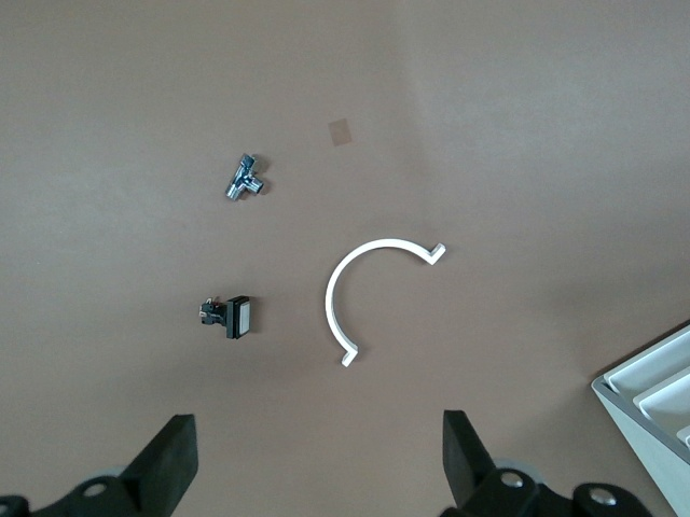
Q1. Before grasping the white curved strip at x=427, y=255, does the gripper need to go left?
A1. No

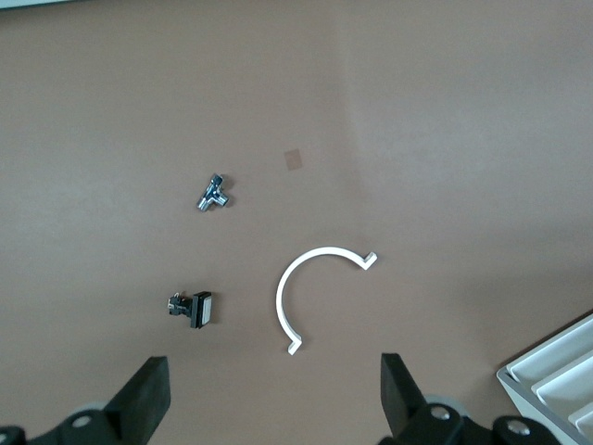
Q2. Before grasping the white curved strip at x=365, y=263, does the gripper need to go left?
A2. No

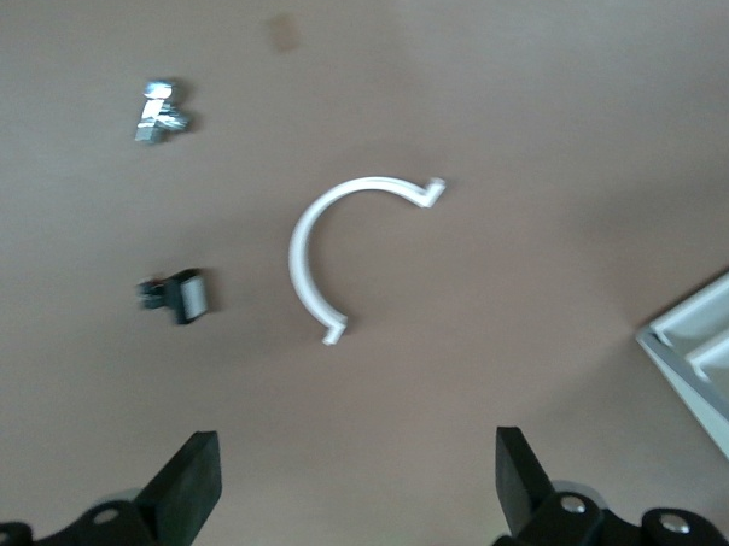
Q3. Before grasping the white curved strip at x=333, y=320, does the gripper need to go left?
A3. Yes

